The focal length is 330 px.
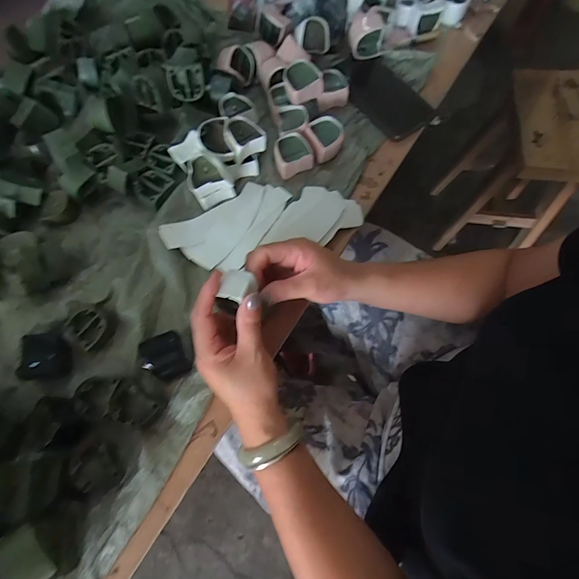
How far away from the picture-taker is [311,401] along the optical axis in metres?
0.52

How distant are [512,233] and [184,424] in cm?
127.2

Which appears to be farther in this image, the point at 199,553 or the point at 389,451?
the point at 199,553

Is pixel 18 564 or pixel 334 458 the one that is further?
pixel 334 458

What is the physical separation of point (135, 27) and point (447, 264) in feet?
1.96

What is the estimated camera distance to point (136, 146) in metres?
0.46

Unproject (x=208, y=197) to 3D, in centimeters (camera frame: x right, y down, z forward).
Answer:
(-10.3, -11.6, 42.4)

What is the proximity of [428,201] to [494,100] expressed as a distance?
18.86 inches

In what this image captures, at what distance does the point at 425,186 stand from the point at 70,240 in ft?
5.59

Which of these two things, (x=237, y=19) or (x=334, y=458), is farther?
(x=237, y=19)

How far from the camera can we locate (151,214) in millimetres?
446

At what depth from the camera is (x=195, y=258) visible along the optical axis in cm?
41.1

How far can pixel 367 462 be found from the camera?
429mm

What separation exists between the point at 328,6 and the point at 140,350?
56.0 cm

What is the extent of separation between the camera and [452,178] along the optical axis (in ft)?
3.89

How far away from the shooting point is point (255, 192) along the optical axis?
1.475 feet

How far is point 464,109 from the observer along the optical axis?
4.474 ft

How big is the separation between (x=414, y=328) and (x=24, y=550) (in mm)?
485

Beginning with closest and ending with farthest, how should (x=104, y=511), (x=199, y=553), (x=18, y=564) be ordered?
1. (x=18, y=564)
2. (x=104, y=511)
3. (x=199, y=553)

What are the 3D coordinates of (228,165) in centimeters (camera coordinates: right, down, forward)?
(-7.9, -15.8, 43.0)

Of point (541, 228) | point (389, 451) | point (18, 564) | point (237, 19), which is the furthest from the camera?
point (541, 228)

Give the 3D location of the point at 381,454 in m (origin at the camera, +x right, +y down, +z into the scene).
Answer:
(0.118, 0.213, 0.428)

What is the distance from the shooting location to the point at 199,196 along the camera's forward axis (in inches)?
16.48
